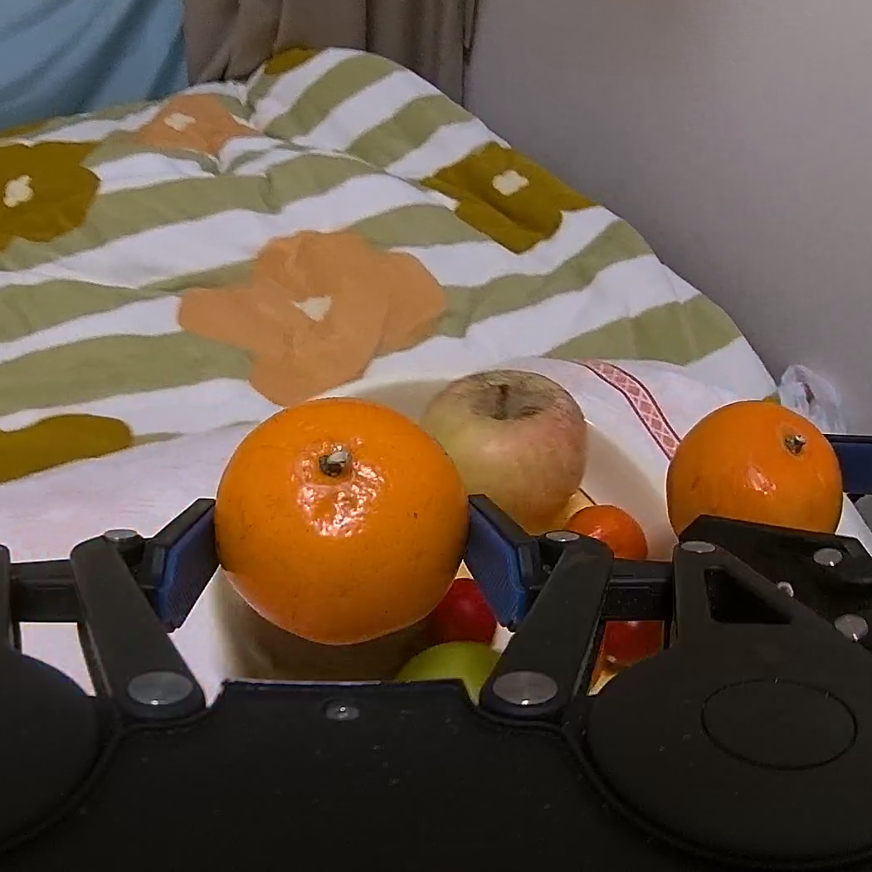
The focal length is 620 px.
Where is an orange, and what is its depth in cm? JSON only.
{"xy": [341, 506], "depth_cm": 12.5}
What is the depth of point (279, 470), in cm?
13.1
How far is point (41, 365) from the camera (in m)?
0.576
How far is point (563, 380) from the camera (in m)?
0.346
